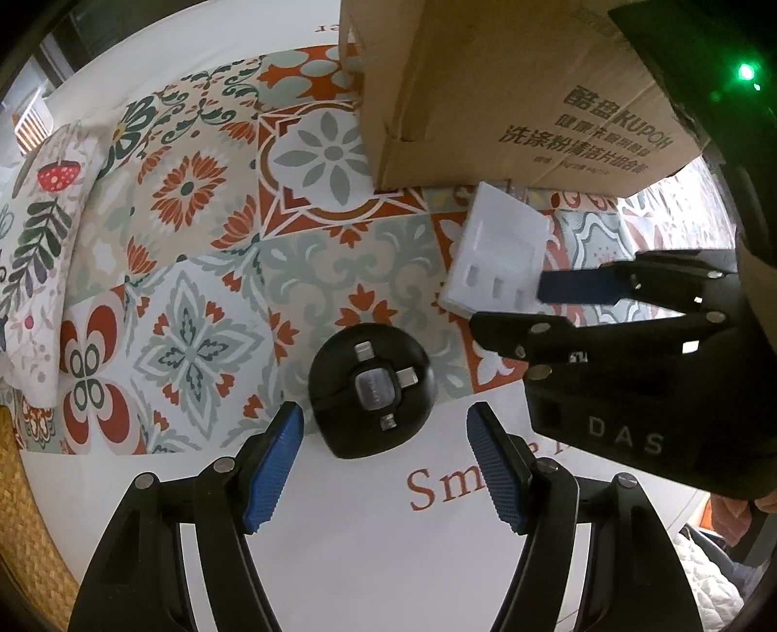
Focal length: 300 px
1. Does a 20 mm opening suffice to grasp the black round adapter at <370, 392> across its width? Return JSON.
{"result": false}
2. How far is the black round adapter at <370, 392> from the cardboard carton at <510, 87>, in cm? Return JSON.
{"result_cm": 13.0}
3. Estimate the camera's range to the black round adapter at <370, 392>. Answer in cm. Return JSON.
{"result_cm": 11.4}
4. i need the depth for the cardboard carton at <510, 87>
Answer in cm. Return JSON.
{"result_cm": 7.4}
